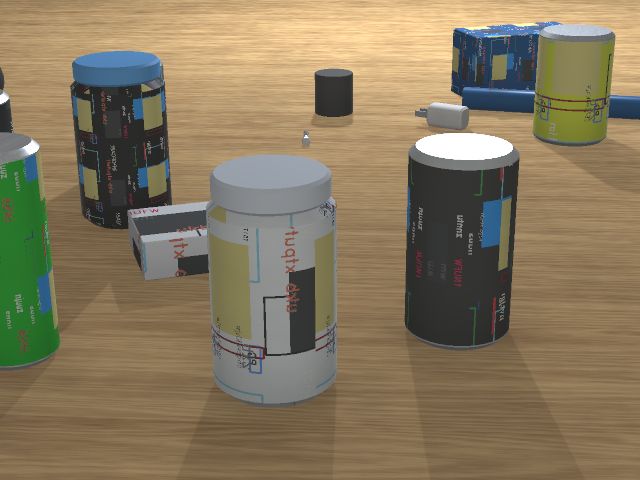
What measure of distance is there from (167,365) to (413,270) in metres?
0.160

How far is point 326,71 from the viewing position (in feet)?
3.931

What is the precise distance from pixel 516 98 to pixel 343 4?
80.8 centimetres

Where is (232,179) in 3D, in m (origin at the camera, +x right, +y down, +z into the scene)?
(-0.046, -0.032, 0.566)

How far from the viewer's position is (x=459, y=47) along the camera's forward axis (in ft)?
4.140

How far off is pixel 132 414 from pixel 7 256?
0.116 m

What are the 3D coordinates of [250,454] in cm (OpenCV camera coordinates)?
(-3.6, 11.0, 55.4)

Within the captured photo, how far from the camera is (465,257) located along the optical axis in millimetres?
635

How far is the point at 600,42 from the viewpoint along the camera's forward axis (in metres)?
1.037

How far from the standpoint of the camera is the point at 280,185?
1.825 feet

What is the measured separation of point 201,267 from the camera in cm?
77.5

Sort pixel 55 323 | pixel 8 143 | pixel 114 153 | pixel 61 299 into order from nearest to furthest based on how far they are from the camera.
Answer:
1. pixel 8 143
2. pixel 55 323
3. pixel 61 299
4. pixel 114 153

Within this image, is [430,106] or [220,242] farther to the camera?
[430,106]

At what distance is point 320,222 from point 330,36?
111.5 centimetres

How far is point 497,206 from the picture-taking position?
0.629m

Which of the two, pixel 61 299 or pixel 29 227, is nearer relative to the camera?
pixel 29 227

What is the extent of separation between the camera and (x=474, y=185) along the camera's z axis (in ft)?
2.031
